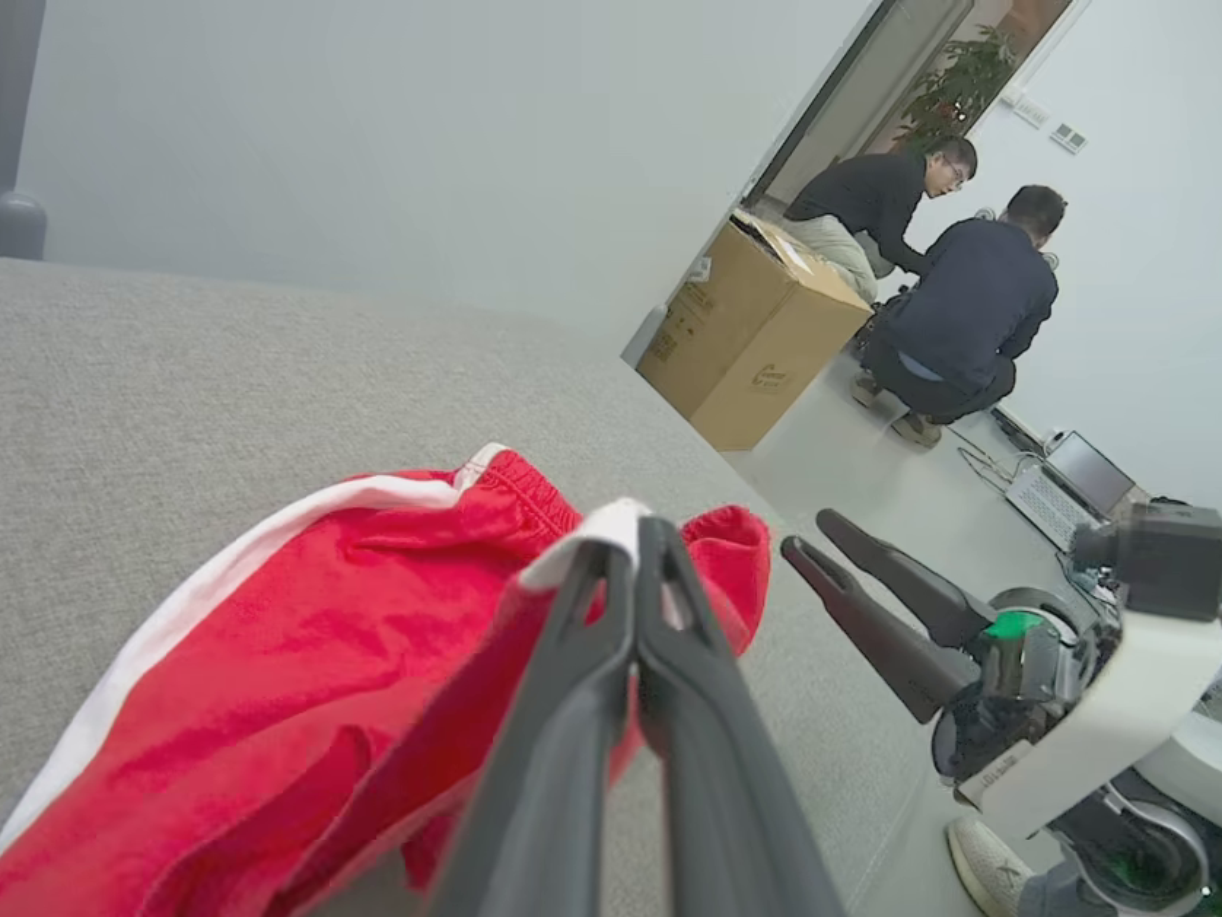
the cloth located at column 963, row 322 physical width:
0.4 metres
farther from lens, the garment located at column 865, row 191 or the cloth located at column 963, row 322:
the garment
